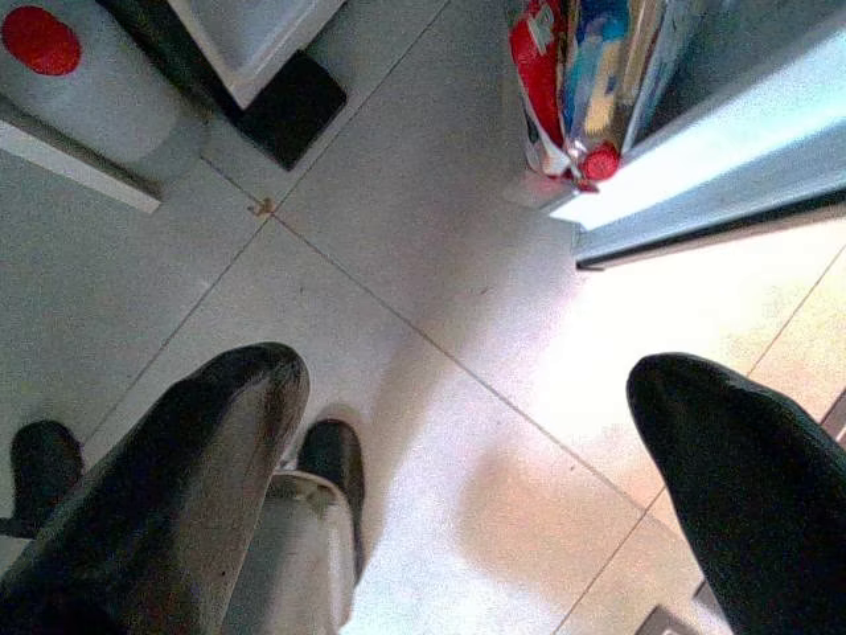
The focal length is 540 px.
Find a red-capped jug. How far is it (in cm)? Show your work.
Pixel: (79, 73)
Edges: (66, 136), (125, 33)
Apparent size = √((125 - 66)² + (136 - 33)²) = 119 px
True size ≈ 9.3 cm
Depth = focal length · true size / apparent size = 540 · 9.3 / 119 = 42.2 cm
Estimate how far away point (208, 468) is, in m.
0.07
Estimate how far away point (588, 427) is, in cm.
63.6
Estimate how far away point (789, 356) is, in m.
0.66
